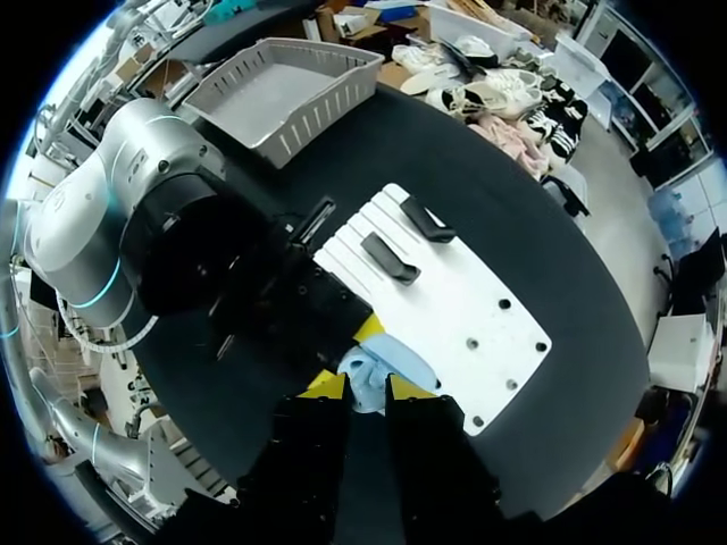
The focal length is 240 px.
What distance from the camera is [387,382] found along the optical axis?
111 millimetres

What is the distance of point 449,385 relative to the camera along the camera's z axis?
24.5cm

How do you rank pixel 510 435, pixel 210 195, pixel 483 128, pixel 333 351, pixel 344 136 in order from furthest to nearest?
pixel 483 128, pixel 344 136, pixel 510 435, pixel 333 351, pixel 210 195

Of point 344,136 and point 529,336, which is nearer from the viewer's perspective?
point 529,336

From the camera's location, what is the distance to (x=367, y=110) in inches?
12.07

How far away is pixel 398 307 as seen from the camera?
25.9 centimetres

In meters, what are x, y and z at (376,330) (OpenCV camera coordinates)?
(0.004, 0.026, 0.134)

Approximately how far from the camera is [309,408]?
0.264ft

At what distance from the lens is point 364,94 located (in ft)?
0.972

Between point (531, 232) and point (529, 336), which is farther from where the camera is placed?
point (531, 232)

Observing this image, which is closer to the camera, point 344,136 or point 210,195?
point 210,195

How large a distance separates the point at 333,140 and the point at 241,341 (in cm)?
30.8

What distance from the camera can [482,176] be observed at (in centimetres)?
27.9

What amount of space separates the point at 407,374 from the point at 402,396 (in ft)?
0.093

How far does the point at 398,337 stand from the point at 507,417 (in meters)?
0.188

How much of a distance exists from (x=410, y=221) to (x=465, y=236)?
0.070 m

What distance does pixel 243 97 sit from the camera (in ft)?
1.122

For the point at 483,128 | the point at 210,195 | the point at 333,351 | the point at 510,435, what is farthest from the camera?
the point at 483,128

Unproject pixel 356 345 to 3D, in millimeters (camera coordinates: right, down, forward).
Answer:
(-7, 35, 135)

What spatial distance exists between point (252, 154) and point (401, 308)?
32.7 centimetres

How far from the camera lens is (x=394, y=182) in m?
0.286

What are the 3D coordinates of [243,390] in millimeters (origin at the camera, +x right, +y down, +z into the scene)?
(-167, 140, 267)

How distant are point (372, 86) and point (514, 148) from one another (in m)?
0.388
